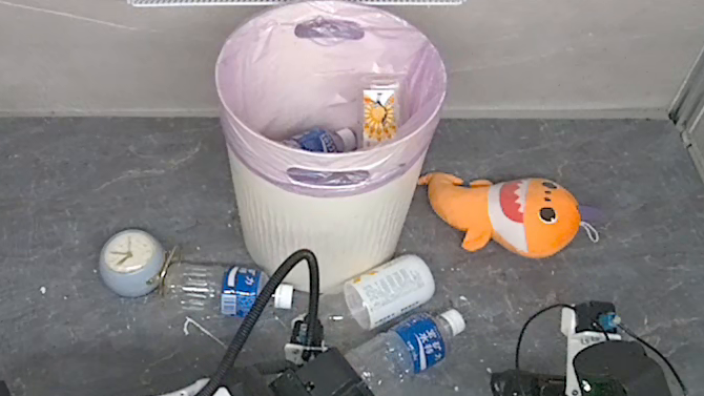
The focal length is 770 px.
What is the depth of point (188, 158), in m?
1.18
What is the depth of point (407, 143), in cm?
80.1
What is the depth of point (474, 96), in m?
1.24
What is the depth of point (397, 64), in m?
0.96
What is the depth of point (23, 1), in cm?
108.8
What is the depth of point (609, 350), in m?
0.66
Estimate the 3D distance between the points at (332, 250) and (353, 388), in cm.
27.3
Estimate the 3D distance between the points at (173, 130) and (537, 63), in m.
0.58
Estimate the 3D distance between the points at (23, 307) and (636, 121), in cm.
97.6
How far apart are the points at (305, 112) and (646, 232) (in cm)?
51.9
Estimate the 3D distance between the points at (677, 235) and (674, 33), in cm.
30.6
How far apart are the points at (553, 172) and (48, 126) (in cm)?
79.1
